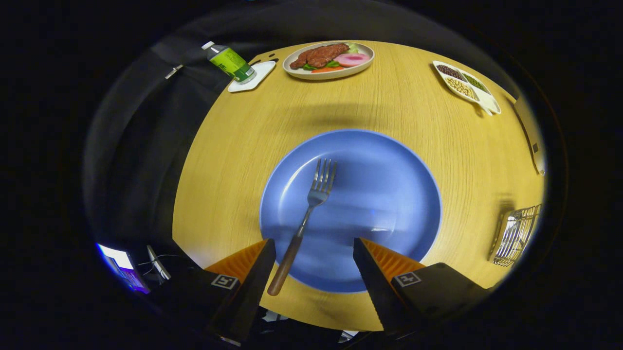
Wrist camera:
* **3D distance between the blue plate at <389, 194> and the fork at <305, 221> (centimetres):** 10.4
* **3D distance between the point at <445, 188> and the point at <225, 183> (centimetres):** 33.5
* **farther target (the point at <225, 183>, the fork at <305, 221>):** point at <225, 183>
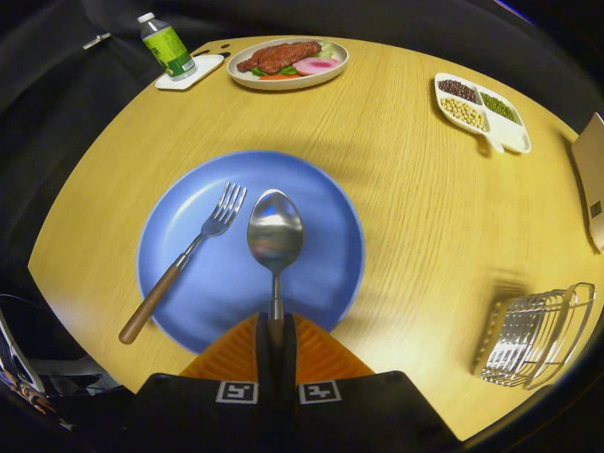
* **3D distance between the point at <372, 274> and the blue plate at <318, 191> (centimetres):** 9.5
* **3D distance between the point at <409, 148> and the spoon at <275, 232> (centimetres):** 18.8
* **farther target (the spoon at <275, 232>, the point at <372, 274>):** point at <372, 274>
